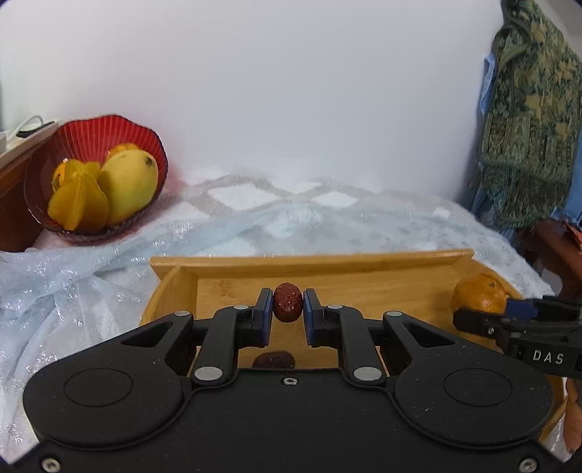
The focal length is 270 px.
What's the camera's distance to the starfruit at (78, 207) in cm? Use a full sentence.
The depth of the starfruit at (78, 207) is 22.9 cm.
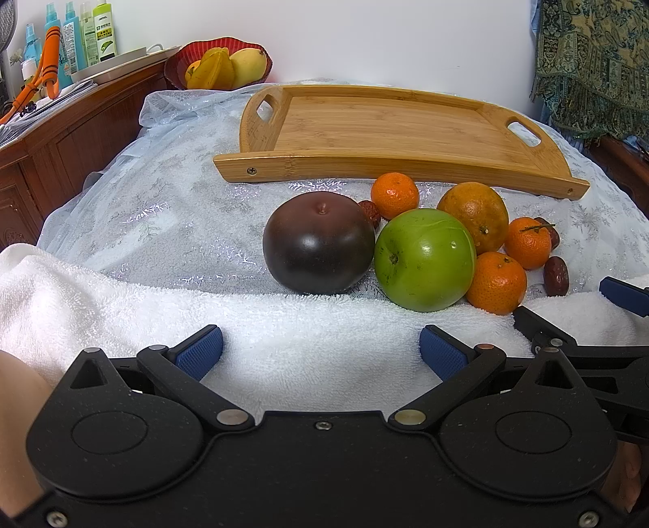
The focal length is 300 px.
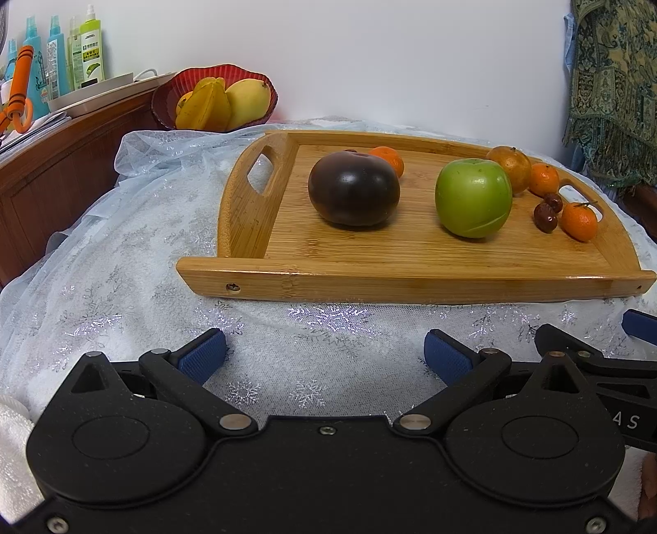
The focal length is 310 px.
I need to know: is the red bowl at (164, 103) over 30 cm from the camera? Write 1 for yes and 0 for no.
1
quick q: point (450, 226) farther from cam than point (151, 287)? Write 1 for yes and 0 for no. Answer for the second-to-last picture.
0
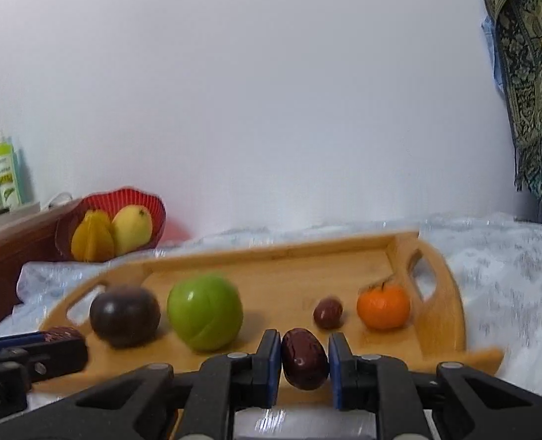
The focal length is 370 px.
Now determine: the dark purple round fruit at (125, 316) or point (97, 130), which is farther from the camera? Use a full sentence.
As for the dark purple round fruit at (125, 316) and point (97, 130), the farther away is point (97, 130).
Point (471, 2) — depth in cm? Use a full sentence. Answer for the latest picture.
Seen from the camera, point (471, 2) lies at a depth of 58.4 cm.
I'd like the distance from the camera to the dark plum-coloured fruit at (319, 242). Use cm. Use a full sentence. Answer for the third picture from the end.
From the lens, the dark plum-coloured fruit at (319, 242) is about 15.8 cm away.
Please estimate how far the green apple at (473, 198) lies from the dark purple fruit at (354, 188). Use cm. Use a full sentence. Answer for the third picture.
Between the green apple at (473, 198) and the dark purple fruit at (354, 188), the distance is 7.9 cm.
